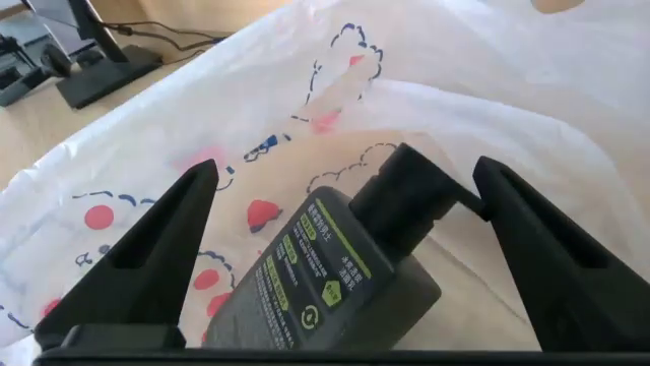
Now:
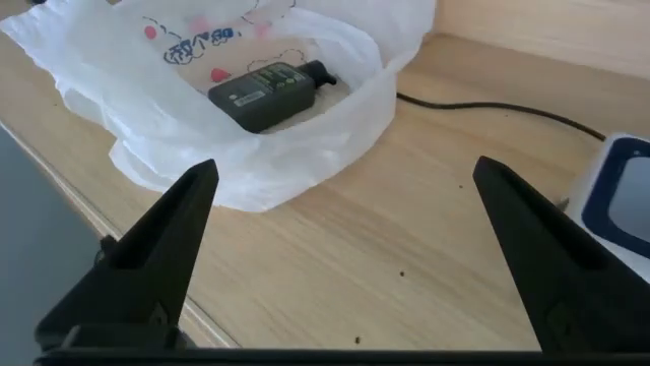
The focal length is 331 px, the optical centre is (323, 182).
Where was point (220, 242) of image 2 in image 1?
out of view
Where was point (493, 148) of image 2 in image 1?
out of view
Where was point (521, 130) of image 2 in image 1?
out of view
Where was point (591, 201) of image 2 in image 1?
out of view
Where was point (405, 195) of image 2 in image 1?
out of view
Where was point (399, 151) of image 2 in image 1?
out of view
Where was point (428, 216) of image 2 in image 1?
out of view
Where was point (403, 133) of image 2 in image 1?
out of view
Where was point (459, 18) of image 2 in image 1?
out of view
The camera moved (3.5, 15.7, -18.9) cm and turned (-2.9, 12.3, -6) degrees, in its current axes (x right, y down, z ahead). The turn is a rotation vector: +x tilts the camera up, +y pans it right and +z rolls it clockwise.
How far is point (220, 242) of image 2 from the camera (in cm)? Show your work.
Match in image 1: out of view, so can't triangulate
Depth ≈ 24.5 cm
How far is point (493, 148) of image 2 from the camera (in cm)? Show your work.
Match in image 1: out of view, so can't triangulate
Depth ≈ 32.8 cm
